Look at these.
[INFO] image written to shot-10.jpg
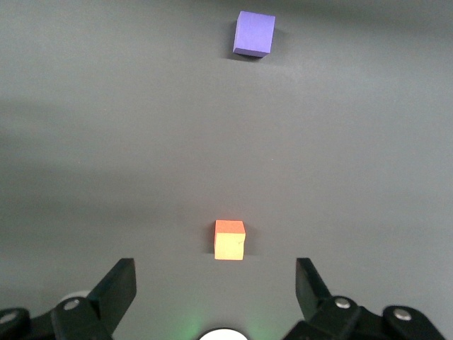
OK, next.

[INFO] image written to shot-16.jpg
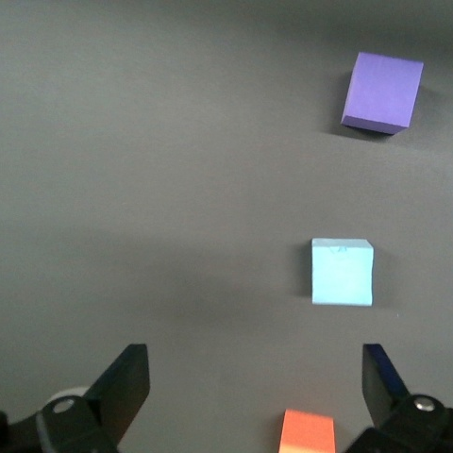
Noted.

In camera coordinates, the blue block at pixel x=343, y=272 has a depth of 38.6 centimetres.
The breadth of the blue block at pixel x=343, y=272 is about 6.3 centimetres.
